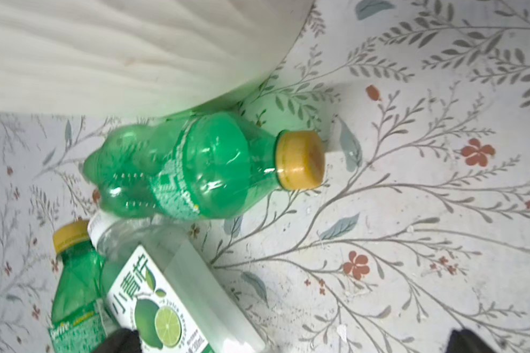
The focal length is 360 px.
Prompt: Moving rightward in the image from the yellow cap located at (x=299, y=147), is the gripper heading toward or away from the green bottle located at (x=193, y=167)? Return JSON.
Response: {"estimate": "away from"}

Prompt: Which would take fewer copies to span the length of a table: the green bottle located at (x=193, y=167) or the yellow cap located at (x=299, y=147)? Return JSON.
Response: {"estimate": "the green bottle"}

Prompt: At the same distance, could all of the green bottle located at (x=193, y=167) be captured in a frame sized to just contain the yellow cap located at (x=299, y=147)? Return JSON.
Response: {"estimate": "no"}

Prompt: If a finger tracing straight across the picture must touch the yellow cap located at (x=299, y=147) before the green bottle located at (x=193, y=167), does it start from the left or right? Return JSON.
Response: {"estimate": "right"}

